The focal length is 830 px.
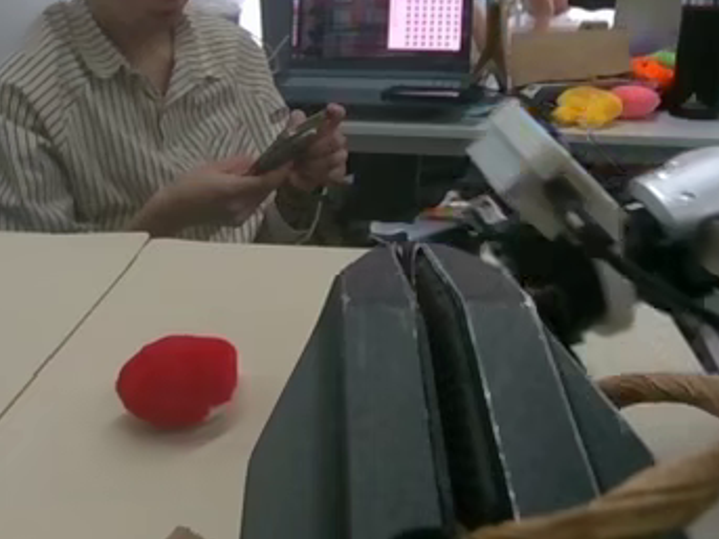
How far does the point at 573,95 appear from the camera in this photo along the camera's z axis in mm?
1282

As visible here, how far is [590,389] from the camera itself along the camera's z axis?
7.2 cm

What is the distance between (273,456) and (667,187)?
1.189ft

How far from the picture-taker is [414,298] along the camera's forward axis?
81 millimetres

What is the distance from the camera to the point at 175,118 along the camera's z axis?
3.387ft

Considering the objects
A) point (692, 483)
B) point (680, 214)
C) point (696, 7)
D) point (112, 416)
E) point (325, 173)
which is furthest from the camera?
point (696, 7)

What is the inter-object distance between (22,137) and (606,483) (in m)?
0.982

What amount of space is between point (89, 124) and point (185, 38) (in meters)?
0.178

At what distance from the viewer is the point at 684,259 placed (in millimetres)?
395

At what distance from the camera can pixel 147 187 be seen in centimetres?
101.2

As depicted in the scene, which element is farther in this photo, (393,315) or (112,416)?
(112,416)

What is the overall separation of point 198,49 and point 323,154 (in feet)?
1.006

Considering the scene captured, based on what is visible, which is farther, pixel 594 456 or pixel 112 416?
pixel 112 416

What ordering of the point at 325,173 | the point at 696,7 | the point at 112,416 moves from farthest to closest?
the point at 696,7 > the point at 325,173 > the point at 112,416

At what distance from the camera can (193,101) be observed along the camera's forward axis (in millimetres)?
1050

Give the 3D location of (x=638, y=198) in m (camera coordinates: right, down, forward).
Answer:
(0.131, -0.034, 0.396)

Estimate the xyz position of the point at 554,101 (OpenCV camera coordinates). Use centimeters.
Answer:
(30.7, -26.7, 131.4)

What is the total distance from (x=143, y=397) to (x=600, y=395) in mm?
435

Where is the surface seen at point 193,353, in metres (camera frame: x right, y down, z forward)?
(-0.099, 0.050, 0.495)

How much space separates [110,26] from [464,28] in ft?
2.310

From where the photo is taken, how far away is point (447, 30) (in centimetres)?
146.4

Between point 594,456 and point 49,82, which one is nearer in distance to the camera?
point 594,456

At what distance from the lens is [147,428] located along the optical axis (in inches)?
19.17
